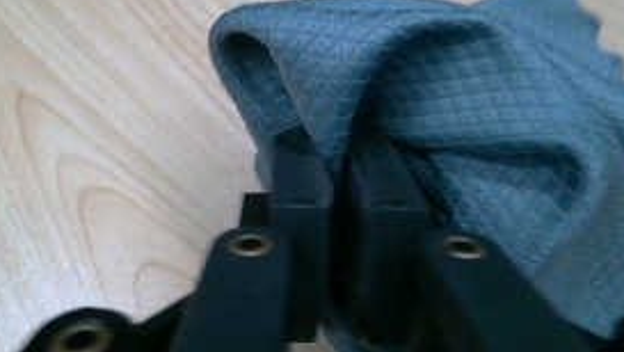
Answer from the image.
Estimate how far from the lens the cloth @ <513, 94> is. 9.0 centimeters
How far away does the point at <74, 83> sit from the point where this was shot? 15.6 centimeters
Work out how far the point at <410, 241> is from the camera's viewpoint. 7.6 centimeters
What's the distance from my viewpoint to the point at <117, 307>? 12.1 centimeters
